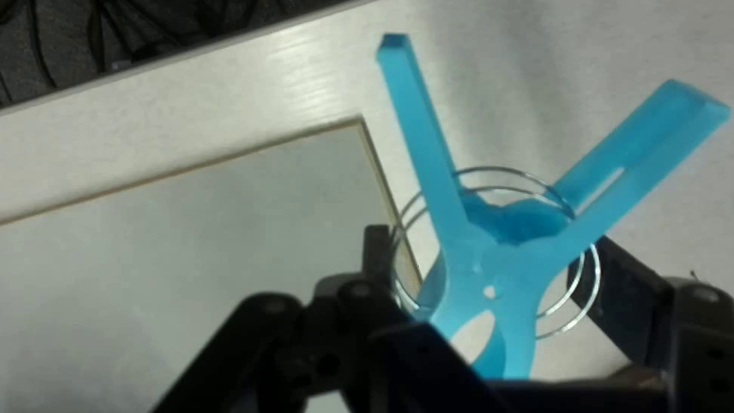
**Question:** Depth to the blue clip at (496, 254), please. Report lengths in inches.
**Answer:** 5.8 inches

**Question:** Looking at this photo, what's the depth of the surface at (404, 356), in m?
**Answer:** 0.094 meters

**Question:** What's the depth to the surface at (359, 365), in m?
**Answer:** 0.117 meters

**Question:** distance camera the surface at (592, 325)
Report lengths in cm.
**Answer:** 27.3 centimeters

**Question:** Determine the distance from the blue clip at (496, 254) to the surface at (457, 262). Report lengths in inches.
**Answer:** 0.4 inches

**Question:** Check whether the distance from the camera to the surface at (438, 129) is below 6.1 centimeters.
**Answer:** no

